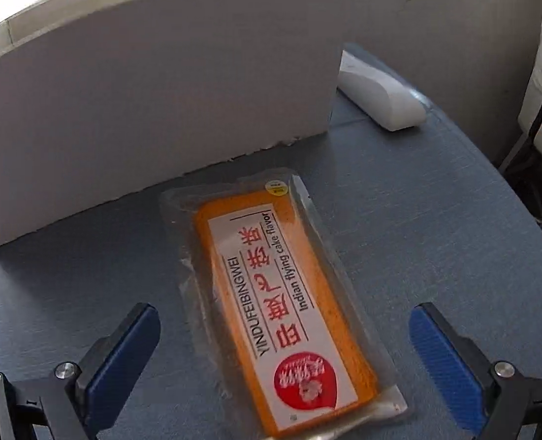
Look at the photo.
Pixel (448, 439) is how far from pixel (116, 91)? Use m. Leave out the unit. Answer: 0.240
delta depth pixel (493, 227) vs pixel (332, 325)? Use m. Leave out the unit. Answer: 0.049
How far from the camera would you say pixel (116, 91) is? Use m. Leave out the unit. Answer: 0.126
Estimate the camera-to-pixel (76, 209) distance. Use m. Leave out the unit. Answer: 0.170
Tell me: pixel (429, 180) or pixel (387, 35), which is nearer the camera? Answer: pixel (429, 180)
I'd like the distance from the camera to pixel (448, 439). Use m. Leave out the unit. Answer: 0.102
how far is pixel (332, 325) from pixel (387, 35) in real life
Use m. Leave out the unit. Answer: 0.521
